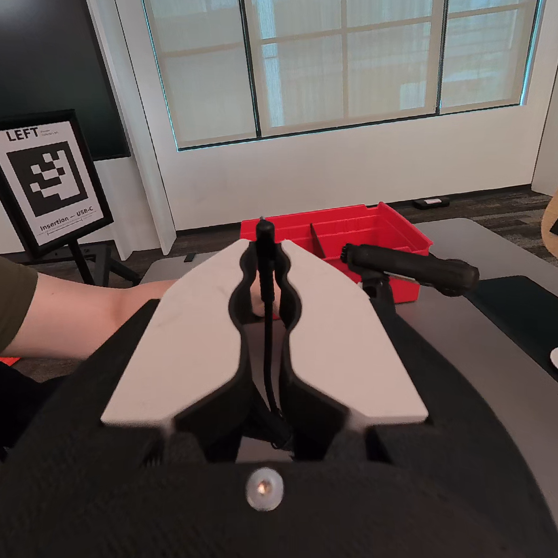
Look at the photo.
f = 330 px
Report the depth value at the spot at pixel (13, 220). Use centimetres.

71.7 centimetres

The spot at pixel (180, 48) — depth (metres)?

2.392 metres

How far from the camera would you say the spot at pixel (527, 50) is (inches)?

102.7 inches

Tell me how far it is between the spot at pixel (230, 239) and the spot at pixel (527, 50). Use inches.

113.2 inches

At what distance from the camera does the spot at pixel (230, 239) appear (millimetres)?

2823 millimetres

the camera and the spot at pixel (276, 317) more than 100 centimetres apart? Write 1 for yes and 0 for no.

0

